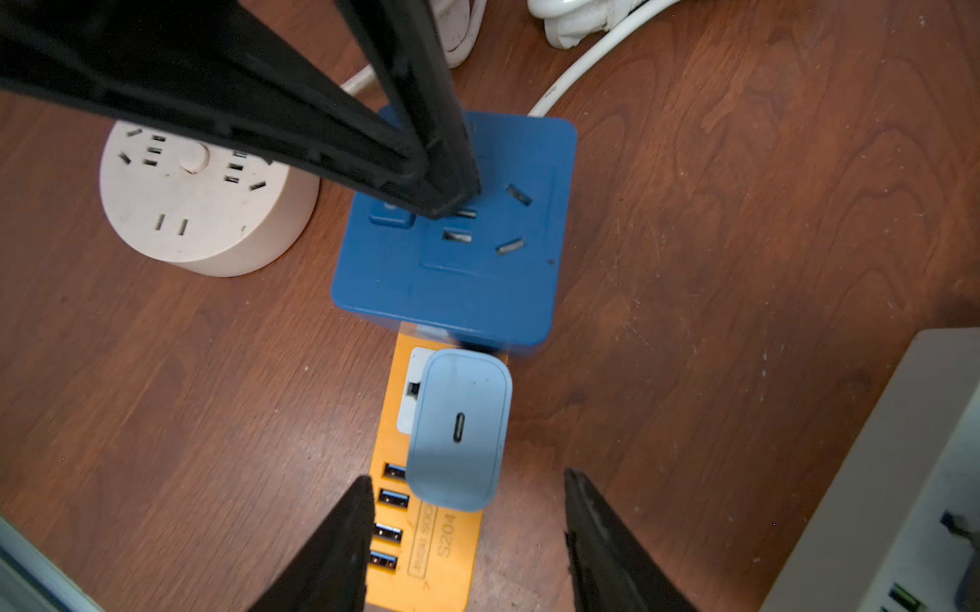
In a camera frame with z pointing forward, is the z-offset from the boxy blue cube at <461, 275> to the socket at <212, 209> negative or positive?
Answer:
Positive
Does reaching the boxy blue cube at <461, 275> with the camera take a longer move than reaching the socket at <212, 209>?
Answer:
No
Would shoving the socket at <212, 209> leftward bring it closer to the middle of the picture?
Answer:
No
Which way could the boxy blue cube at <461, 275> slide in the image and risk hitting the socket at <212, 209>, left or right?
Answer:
Left
